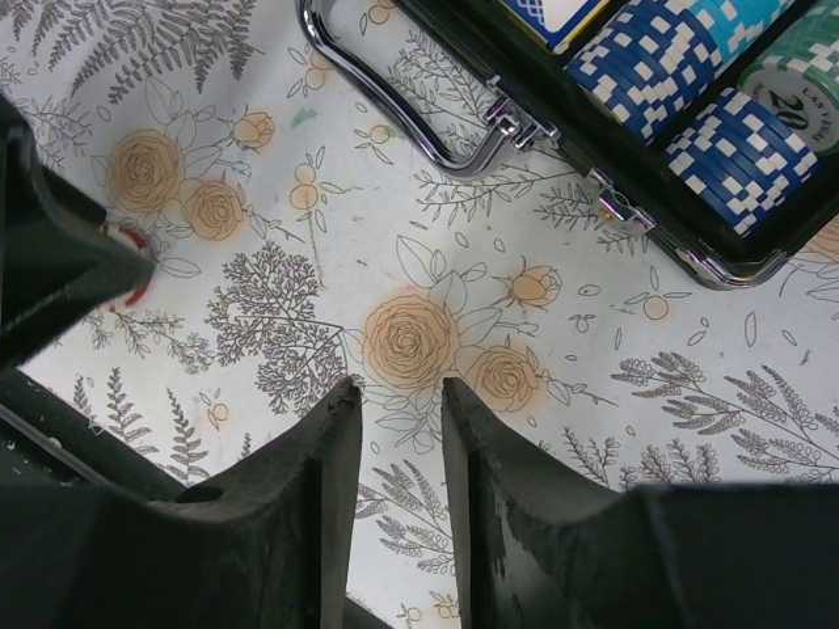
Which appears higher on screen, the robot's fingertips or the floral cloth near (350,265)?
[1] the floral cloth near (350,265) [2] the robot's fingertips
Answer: 1
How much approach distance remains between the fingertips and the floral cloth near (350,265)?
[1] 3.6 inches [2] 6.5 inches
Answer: 1
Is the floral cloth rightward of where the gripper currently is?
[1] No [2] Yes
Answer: 1
